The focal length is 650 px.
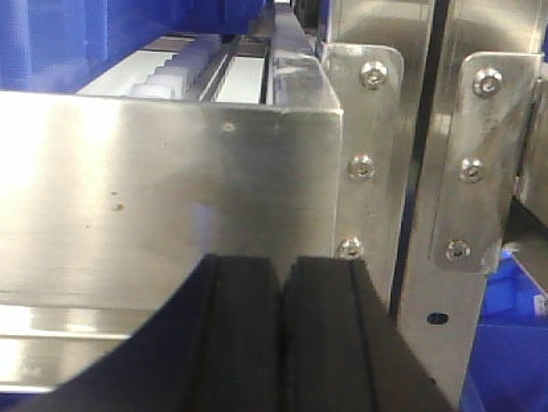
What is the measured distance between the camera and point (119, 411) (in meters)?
0.070

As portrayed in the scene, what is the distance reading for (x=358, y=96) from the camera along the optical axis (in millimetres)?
300

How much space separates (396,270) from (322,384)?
0.300 metres

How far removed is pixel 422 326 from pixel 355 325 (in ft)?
0.975

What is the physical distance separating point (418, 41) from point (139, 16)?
19.1 centimetres

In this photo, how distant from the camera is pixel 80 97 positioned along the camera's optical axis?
197 mm

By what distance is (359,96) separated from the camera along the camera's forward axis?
0.985 ft

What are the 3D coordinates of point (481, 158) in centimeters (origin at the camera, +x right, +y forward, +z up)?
(10.0, 31.9, 2.3)

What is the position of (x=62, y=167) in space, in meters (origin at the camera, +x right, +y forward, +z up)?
(-0.064, 0.198, 0.012)

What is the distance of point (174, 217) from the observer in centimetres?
20.2

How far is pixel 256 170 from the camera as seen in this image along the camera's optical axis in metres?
0.198

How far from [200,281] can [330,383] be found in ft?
0.111

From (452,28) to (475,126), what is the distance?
5.0cm

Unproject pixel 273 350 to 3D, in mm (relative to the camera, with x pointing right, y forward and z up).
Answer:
(0, 86, -19)

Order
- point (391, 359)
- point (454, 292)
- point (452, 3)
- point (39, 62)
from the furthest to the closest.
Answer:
point (454, 292), point (452, 3), point (39, 62), point (391, 359)

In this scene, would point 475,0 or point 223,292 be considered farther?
point 475,0

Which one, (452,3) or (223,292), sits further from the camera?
(452,3)

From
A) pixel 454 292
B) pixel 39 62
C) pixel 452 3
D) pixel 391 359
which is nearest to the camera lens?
pixel 391 359

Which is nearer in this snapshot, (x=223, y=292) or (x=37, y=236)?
(x=223, y=292)

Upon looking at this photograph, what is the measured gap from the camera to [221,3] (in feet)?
2.165

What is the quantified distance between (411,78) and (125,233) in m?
0.175

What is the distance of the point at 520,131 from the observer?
31.1 centimetres

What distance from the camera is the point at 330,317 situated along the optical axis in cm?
9.4
